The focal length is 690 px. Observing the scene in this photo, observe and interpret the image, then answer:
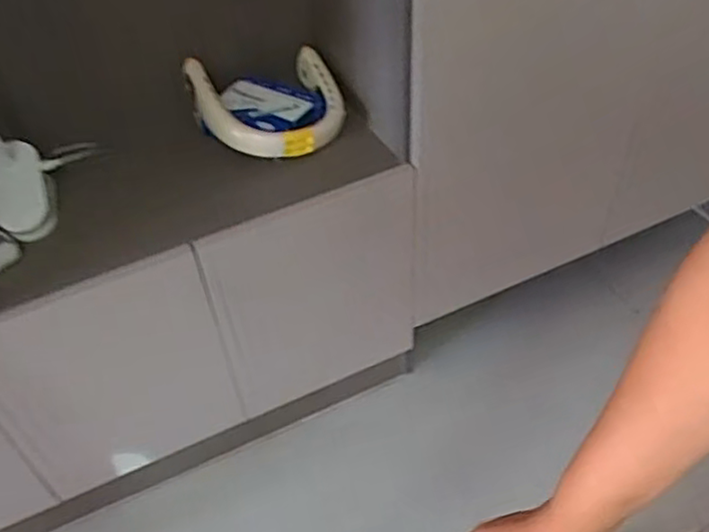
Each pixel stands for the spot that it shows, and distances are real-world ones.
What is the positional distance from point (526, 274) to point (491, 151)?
0.252 metres

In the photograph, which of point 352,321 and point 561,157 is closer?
point 352,321

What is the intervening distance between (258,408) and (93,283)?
392 mm

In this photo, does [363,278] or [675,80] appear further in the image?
[675,80]

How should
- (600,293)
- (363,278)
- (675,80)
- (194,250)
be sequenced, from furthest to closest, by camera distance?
(600,293), (675,80), (363,278), (194,250)

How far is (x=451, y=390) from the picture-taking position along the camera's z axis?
4.181 ft

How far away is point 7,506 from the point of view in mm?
970

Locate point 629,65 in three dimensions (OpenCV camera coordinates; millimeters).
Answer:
(426, -312, 1104)

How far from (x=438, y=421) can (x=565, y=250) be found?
37.7 centimetres

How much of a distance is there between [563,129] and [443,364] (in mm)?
457

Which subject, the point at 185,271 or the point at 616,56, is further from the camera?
the point at 616,56

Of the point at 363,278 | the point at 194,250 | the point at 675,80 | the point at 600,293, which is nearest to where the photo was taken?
the point at 194,250

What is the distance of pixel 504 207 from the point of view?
113.3cm

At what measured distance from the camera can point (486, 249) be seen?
3.771 ft

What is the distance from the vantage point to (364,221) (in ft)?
3.084

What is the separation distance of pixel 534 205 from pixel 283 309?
1.564 feet

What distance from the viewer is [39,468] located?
94.6 centimetres

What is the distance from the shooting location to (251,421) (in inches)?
43.86

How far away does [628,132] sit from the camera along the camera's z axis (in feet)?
3.862

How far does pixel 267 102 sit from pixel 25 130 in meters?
0.418

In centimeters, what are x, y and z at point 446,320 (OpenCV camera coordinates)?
(15.7, 9.4, 120.0)

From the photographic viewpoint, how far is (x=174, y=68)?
0.963 m

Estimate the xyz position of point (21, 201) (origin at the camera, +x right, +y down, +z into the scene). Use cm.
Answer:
(-42.7, -8.2, 85.6)
